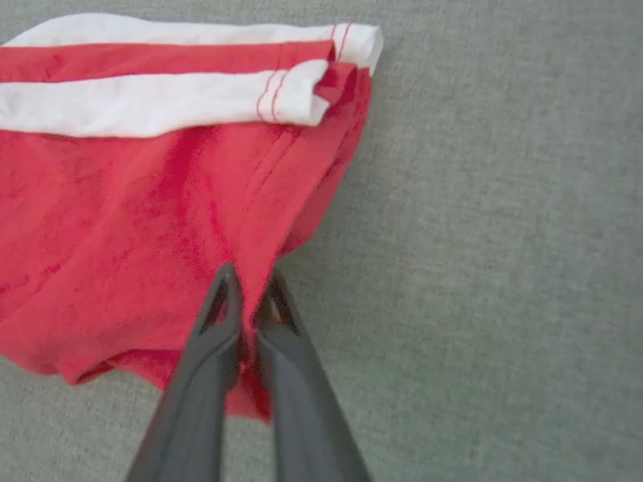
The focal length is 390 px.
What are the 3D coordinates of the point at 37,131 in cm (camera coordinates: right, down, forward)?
(-12.3, -4.8, 14.9)

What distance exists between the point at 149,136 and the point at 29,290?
80 mm

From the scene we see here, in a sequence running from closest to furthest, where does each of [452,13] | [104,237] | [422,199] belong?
[104,237], [422,199], [452,13]

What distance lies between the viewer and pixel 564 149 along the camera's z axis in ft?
0.526

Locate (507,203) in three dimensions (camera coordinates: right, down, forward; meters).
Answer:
(0.067, -0.014, 0.156)

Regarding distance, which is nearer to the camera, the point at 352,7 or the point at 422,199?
the point at 422,199

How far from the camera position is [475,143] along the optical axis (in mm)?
162

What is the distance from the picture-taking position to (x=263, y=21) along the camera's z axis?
18.3 cm

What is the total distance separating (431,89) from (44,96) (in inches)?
6.56

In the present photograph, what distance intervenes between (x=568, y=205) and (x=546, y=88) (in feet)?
0.160

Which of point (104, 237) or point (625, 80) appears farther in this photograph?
point (625, 80)

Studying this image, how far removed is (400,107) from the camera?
0.168 m

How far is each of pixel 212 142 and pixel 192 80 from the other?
27 millimetres

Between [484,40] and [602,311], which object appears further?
[484,40]

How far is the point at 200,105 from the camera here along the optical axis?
13.7 cm

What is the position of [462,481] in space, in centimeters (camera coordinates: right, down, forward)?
(4.6, 7.9, 13.9)

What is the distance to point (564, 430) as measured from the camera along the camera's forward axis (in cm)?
14.0

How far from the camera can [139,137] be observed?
145 mm

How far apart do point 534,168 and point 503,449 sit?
0.099 m

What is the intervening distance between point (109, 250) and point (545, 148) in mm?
168

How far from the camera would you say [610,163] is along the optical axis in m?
0.158

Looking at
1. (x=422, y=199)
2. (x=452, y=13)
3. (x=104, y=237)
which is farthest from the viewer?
(x=452, y=13)

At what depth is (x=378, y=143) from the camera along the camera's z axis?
16.4cm
